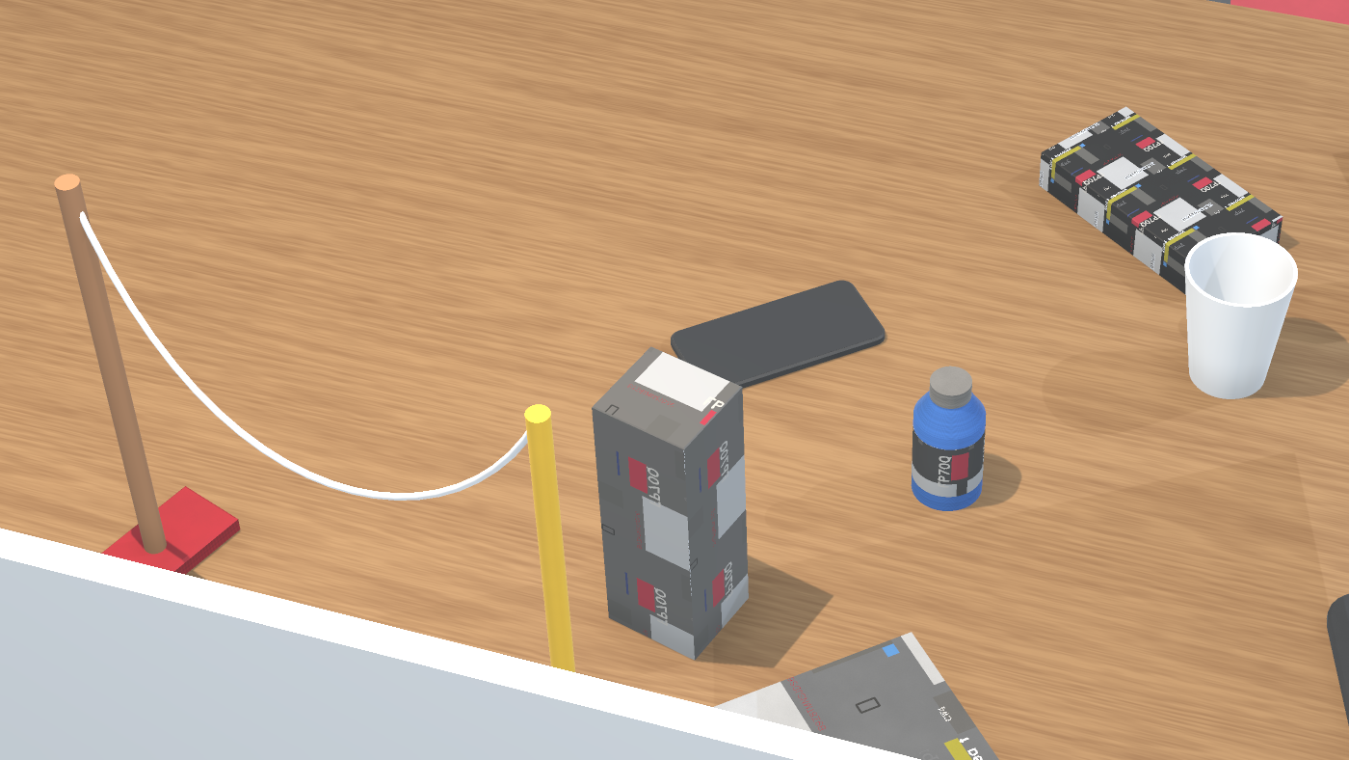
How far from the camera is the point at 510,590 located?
6.617 ft

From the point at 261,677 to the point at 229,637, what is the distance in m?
0.032

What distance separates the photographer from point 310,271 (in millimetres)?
2271

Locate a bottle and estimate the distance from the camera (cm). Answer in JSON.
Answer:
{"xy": [948, 442], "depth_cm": 200.7}

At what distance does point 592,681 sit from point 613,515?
404 millimetres

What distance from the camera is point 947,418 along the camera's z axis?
2002 millimetres

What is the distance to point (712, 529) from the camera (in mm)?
1904

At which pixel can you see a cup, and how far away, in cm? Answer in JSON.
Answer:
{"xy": [1235, 311], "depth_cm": 205.1}

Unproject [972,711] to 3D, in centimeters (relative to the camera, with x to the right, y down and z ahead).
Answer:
(20.3, 22.5, 192.2)

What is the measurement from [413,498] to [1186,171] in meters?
0.810

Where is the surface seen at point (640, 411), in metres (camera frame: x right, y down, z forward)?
(-0.022, 0.020, 1.844)

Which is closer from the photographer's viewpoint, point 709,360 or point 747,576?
point 747,576

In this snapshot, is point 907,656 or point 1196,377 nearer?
point 907,656

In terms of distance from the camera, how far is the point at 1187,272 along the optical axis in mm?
2075

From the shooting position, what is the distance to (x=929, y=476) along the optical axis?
6.686ft

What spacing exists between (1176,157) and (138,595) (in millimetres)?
1036

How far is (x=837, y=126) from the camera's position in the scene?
7.802ft

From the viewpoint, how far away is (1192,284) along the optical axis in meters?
2.066

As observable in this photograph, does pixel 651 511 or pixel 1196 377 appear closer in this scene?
pixel 651 511
